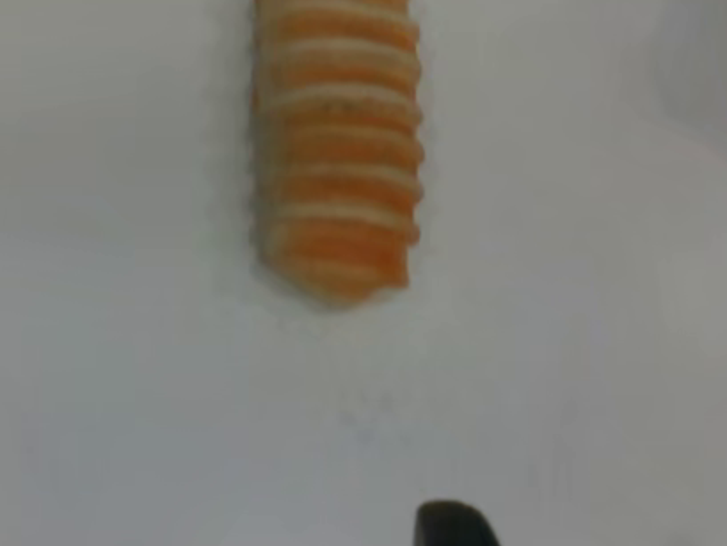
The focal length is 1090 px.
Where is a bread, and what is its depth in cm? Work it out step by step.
Position in the image: (338, 112)
Edges: (256, 117), (420, 111)
Apparent span = √((420 − 256)² + (117 − 111)²) = 164 px
Real span ≈ 5.9 cm
Distance from the camera = focal length × real span ÷ apparent span = 1090 × 5.9 ÷ 164 = 39.2 cm
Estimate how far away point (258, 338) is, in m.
0.386
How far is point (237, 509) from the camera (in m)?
0.365
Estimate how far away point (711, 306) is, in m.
0.422
